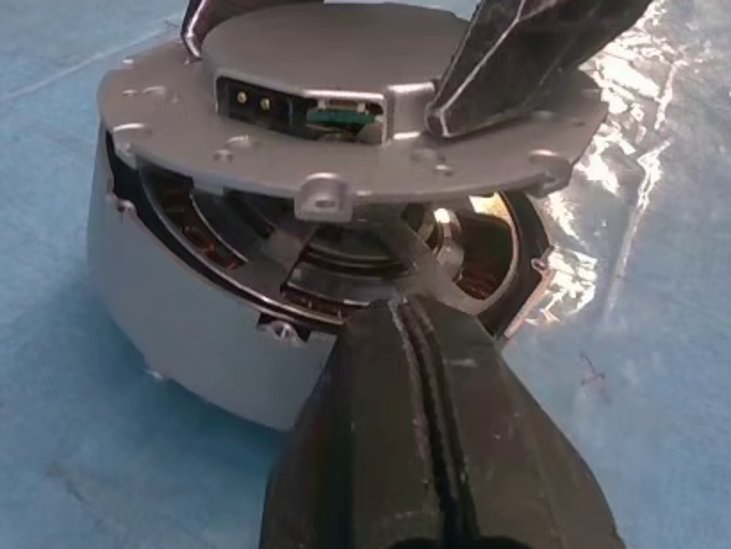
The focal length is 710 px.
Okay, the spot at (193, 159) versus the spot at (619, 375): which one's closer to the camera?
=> spot at (193, 159)
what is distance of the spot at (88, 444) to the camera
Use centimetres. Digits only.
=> 12.8
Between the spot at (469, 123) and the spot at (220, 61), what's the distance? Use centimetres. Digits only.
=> 4.0
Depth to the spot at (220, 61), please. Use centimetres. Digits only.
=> 10.8
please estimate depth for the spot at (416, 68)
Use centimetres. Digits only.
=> 10.7
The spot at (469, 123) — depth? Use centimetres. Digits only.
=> 10.1
